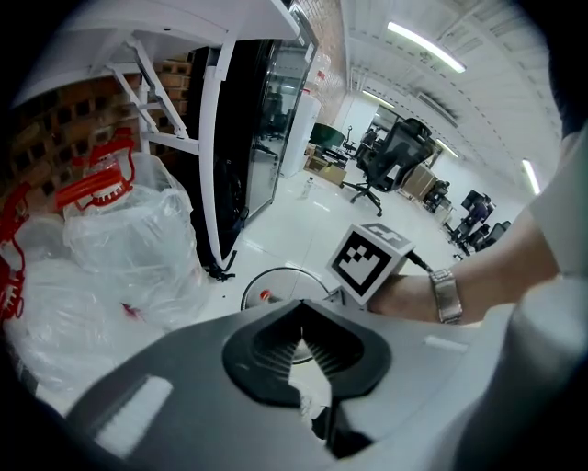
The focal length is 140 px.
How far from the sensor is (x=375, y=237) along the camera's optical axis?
0.128 metres

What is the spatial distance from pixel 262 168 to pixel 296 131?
0.839 meters

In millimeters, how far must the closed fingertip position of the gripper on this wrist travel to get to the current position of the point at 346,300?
63

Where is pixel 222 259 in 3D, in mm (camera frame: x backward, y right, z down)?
(-587, -342, 123)

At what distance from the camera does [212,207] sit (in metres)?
0.345

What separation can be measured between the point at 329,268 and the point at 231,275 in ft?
1.721

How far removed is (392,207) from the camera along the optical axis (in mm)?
2110

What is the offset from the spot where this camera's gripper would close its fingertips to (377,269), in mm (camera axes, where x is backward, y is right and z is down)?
(-10, 69, -18)

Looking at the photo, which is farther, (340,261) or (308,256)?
(308,256)

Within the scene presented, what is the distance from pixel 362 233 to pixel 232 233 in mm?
575

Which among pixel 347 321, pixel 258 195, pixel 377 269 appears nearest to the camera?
pixel 347 321

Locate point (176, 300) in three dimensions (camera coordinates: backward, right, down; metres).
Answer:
(-0.243, -0.279, 0.156)

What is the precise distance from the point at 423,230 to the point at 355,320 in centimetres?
293.9

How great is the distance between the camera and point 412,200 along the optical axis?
3506 mm

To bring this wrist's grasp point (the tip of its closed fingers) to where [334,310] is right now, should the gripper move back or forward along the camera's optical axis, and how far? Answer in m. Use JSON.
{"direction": "back", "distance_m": 0.021}

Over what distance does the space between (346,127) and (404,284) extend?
18.929 ft

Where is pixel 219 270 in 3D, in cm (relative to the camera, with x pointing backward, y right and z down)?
(-51.4, -32.0, 15.5)

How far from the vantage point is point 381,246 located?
0.399 ft

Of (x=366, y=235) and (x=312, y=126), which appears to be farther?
(x=312, y=126)

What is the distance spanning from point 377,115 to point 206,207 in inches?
243.61

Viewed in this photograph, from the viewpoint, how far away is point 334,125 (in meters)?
4.139

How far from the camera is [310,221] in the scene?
103.7 centimetres

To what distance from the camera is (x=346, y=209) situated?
54.87 inches

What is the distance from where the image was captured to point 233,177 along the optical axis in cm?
49.6

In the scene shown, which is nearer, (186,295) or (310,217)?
(186,295)

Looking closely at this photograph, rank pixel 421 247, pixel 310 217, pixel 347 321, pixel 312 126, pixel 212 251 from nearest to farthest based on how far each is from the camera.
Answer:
pixel 347 321
pixel 212 251
pixel 310 217
pixel 312 126
pixel 421 247

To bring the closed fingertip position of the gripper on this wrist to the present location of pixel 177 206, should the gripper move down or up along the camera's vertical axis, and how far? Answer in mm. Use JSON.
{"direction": "up", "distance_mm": 104}
